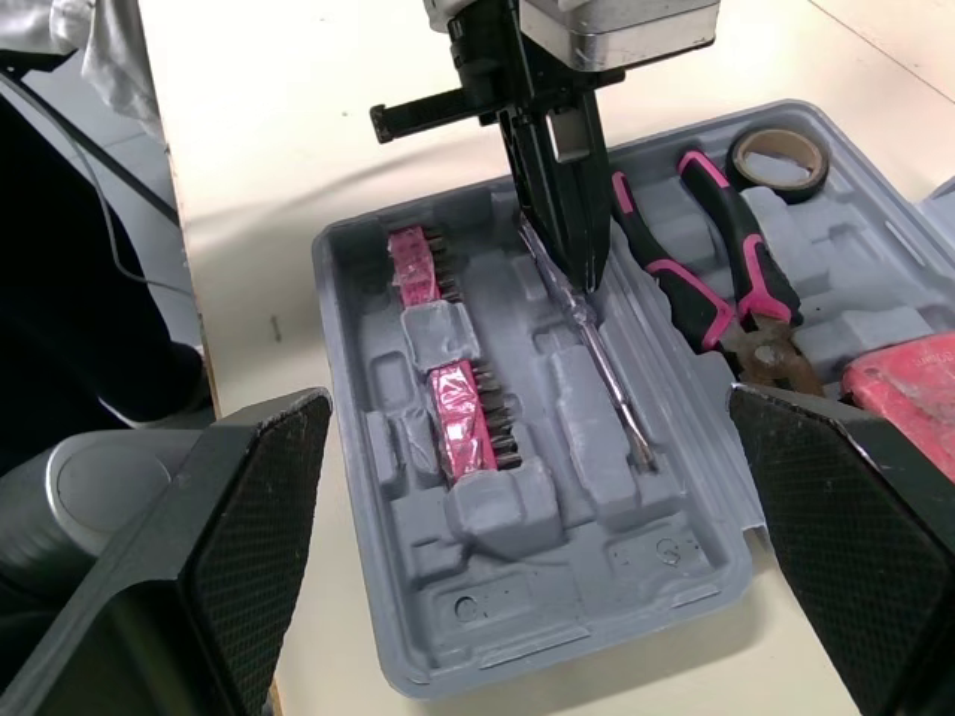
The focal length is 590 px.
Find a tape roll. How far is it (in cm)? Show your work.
Location: (773, 142)
Edges: (730, 151), (827, 176)
Size in pixels = sqrt((827 - 730)^2 + (176 - 151)^2) = 100 px
Physical size: about 4.5 cm
Depth = focal length * physical size / size in pixels = 590 * 4.5 / 100 = 26.6 cm
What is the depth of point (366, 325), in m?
0.26
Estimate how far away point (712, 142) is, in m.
0.28
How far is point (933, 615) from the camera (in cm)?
6.0
